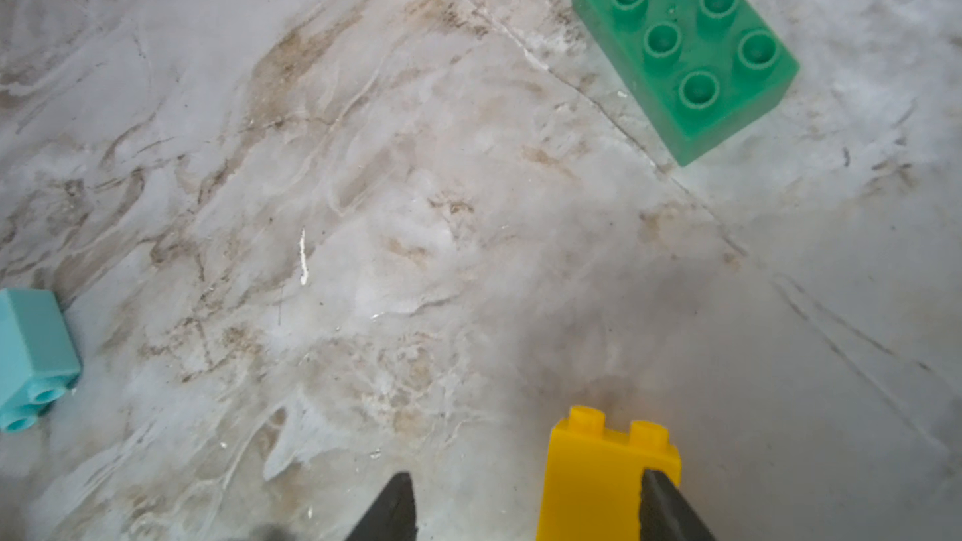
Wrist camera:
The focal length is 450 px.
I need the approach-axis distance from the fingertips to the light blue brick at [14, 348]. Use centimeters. 6.6 cm
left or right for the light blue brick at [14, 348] Left
